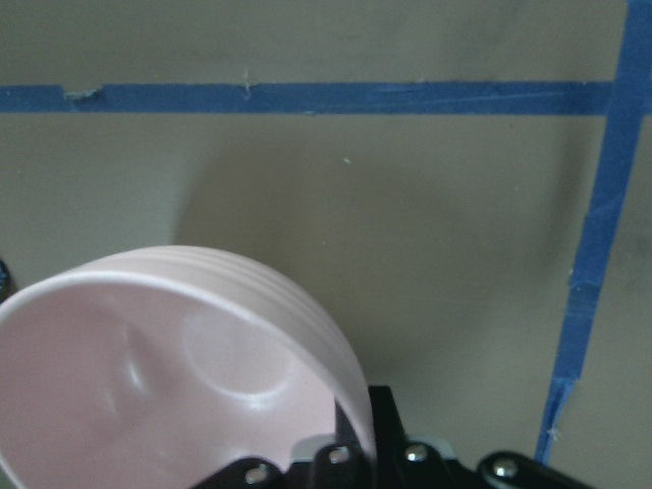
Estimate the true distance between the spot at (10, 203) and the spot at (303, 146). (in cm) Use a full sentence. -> The estimated distance from the spot at (303, 146) to the spot at (10, 203) is 12.6 cm.
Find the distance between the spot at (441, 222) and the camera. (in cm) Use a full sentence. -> From where the picture was taken, the spot at (441, 222) is about 16.1 cm away.
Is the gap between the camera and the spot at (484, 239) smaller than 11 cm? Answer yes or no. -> No.
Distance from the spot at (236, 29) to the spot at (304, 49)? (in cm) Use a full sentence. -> The real-world distance between the spot at (304, 49) and the spot at (236, 29) is approximately 2.3 cm.
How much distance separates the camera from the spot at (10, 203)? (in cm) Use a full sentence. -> From the viewpoint of this photo, the spot at (10, 203) is 19.3 cm away.
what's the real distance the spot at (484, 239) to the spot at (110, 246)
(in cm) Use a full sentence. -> The straight-line distance between the spot at (484, 239) and the spot at (110, 246) is 14.4 cm.
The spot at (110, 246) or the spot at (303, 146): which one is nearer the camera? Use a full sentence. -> From the camera's viewpoint, the closer of the spot at (110, 246) and the spot at (303, 146) is the spot at (303, 146).
